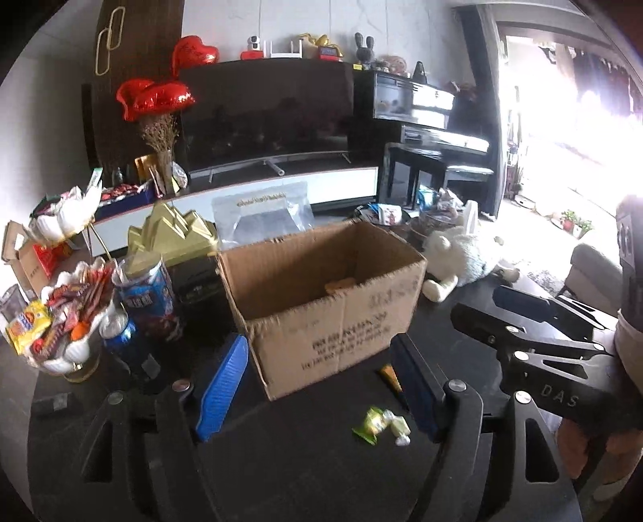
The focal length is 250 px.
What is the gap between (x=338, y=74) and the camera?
4.244ft

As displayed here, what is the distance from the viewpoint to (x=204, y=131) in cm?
122.5

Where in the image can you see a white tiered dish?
(64, 321)

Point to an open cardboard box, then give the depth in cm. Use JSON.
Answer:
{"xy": [321, 301], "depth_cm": 23.1}

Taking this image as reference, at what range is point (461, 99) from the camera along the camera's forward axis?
62.09 inches

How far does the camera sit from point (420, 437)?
0.243 meters

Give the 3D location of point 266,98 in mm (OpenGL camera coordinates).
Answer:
(-331, 1105, -1256)

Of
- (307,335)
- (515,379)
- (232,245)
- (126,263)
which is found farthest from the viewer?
(232,245)

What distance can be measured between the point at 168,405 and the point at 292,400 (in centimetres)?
26.7

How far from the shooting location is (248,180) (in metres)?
1.277

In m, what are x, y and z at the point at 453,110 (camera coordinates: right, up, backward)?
(1.222, 1.469, -1.627)

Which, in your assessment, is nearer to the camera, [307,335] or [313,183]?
[307,335]

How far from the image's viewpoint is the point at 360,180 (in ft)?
5.043

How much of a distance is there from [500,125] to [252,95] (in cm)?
203.6

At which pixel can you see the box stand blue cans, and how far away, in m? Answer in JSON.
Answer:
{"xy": [148, 297], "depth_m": 0.300}

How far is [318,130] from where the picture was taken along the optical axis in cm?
151.9

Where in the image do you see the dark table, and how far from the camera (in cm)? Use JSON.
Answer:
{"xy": [302, 473], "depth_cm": 21.3}

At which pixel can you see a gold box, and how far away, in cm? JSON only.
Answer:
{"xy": [173, 237], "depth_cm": 40.2}

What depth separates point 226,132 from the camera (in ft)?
4.251

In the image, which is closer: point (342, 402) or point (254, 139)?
point (342, 402)

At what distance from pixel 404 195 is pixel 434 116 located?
2.615ft

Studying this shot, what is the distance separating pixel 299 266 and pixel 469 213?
15.68 inches
